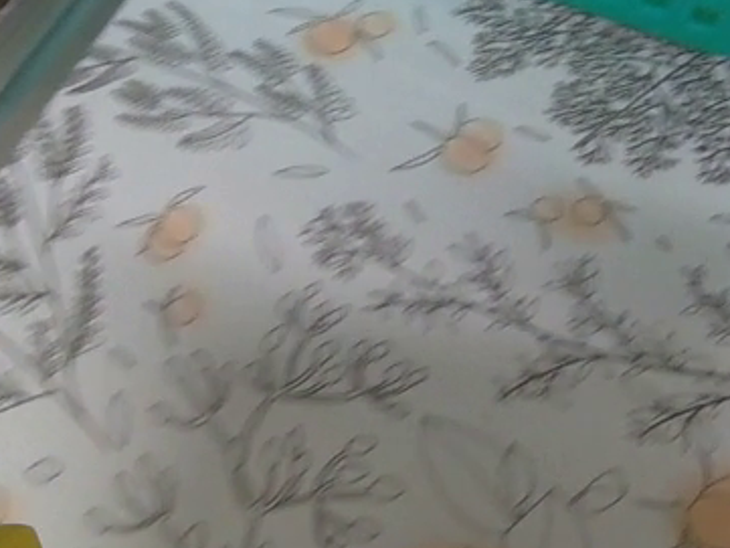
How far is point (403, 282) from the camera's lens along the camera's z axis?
6.56 inches

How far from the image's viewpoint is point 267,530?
0.151 meters

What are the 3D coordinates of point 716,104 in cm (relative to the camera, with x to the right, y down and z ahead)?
(7.9, -3.8, 17.2)

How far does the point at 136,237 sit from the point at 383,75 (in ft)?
0.225

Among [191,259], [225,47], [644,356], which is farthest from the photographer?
[225,47]

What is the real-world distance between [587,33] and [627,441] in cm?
9.8

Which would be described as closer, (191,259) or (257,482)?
(257,482)

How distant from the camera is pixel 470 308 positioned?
162 millimetres

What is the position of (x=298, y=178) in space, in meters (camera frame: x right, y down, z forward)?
(-0.015, -0.022, 0.181)

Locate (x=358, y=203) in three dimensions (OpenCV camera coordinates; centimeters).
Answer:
(-0.1, -1.6, 17.6)

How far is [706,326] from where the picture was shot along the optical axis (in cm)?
15.2

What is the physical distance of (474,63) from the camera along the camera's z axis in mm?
186

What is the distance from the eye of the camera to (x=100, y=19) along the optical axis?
8.28 inches

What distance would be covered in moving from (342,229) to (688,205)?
0.075 metres

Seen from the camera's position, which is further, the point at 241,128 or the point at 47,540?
the point at 241,128

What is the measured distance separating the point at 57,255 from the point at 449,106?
96mm

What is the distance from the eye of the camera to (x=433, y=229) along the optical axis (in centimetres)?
17.0

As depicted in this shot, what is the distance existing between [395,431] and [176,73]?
0.347 ft

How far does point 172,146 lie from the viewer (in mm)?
190

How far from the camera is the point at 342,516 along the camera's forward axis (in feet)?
0.490

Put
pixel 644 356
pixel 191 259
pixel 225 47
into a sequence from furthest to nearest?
pixel 225 47 → pixel 191 259 → pixel 644 356

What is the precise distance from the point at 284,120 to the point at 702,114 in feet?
0.316

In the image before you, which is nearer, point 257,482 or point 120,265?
point 257,482
